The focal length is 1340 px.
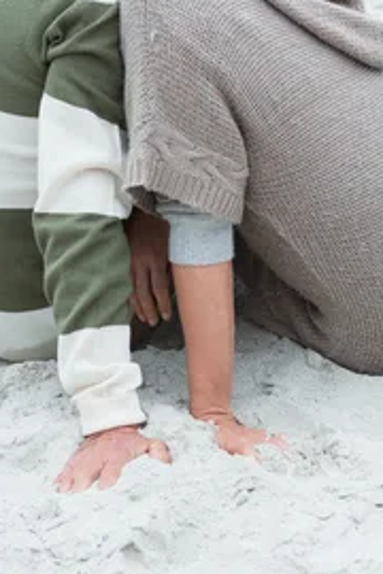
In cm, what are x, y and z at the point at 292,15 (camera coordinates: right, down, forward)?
(18, -47, 231)

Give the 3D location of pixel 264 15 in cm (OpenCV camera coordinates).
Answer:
(13, -47, 229)

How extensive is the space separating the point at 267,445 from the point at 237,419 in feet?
0.46

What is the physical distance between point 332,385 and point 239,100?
597 millimetres

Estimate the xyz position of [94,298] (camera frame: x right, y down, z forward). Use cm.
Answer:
(-17, 2, 234)

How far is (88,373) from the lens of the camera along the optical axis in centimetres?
233

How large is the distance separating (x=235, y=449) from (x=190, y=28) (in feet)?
2.33

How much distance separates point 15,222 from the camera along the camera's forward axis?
8.28 ft

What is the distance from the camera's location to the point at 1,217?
2523 millimetres

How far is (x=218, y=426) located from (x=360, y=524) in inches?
14.1

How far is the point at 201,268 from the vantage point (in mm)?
2346

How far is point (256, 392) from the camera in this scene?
2.54 m

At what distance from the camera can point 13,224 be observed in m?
2.52

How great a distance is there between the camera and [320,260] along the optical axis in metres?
2.40

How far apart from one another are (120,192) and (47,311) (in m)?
0.36

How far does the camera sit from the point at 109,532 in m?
2.06

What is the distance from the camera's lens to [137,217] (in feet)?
8.27

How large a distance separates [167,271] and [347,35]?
1.85 feet
